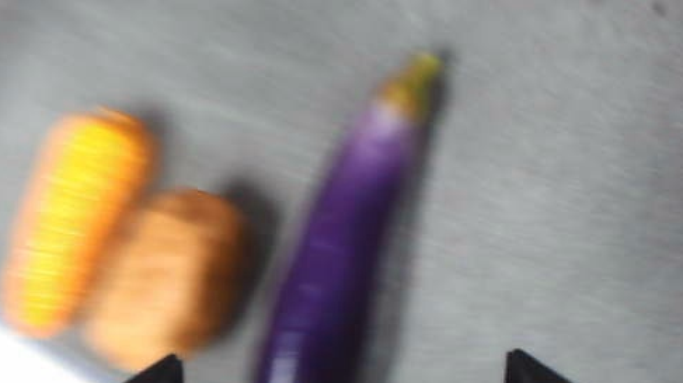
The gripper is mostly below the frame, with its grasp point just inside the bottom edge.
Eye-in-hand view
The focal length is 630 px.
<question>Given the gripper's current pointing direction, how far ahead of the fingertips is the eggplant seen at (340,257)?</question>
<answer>about 14.7 centimeters</answer>
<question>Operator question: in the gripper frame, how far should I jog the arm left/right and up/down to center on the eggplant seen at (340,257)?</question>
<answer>left 0.2 centimeters, down 4.2 centimeters</answer>
